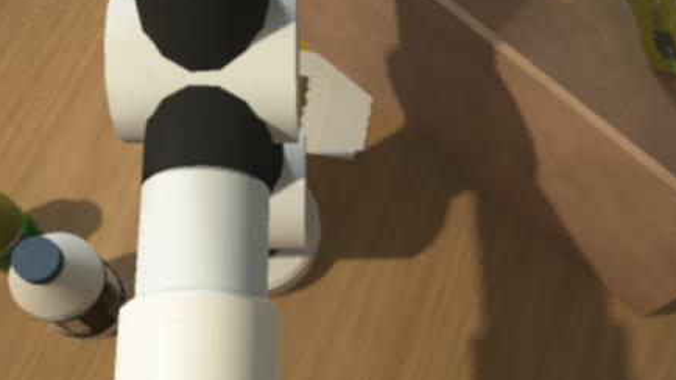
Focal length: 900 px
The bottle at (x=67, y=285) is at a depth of sixty-three centimetres.
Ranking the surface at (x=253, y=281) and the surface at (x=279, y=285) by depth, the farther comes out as the surface at (x=279, y=285).
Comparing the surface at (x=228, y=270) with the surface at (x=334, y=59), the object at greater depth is the surface at (x=334, y=59).
